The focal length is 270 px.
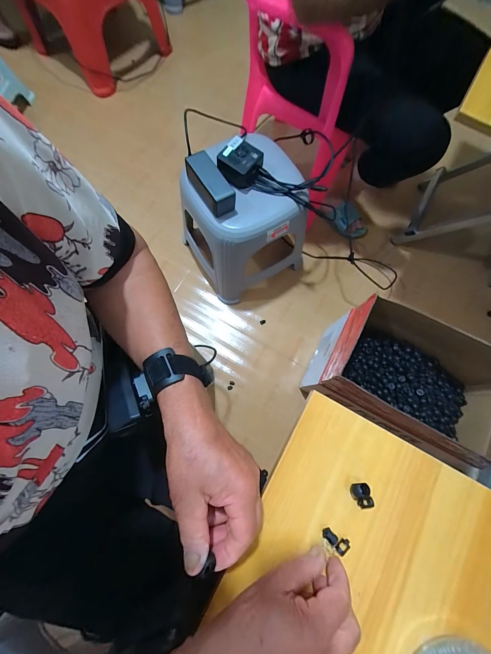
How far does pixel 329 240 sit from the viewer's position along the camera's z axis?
3.031 feet

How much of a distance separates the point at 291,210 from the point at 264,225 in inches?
2.59

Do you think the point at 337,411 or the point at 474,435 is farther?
the point at 474,435

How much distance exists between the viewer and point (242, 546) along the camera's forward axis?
0.727 ft

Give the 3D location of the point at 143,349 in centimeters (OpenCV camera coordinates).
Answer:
(-9.9, 2.2, 26.7)

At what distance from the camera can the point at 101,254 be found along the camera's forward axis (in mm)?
234

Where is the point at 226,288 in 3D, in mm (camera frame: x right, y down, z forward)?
(-59, -117, 840)

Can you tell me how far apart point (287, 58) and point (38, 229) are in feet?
2.240

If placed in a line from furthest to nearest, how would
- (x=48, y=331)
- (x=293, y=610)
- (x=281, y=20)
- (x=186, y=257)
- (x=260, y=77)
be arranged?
(x=186, y=257) → (x=260, y=77) → (x=281, y=20) → (x=293, y=610) → (x=48, y=331)

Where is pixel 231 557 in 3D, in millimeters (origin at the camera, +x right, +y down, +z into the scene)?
(-12, 189, 224)

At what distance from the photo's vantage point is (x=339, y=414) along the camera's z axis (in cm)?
30.6

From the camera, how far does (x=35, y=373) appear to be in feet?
0.607

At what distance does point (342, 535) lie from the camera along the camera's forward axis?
27.5 cm

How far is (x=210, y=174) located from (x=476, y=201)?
96.2 centimetres

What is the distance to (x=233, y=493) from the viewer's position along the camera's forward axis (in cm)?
21.6

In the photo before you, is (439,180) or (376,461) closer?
(376,461)

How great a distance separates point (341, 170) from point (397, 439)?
0.731 meters

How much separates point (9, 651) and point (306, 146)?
109.6 centimetres

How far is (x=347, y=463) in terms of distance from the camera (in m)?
0.295

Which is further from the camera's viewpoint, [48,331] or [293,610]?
[293,610]

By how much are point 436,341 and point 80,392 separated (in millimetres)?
656

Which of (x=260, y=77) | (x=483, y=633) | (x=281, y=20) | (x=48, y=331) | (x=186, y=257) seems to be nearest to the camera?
(x=48, y=331)

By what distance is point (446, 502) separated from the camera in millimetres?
286
